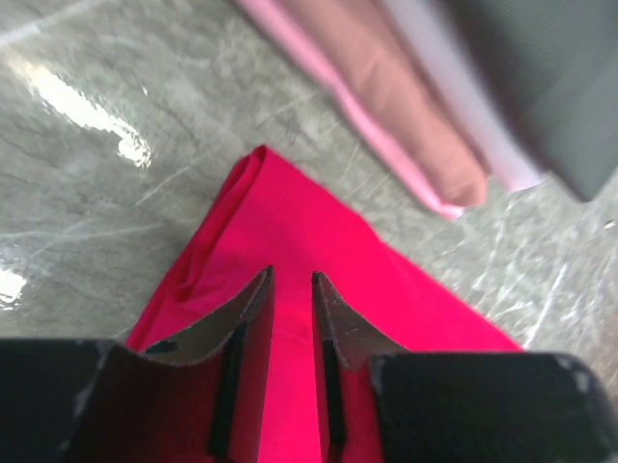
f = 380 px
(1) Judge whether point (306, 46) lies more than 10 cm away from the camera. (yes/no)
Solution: yes
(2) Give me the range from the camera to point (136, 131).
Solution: 16.9 cm
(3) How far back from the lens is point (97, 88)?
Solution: 15.8 cm
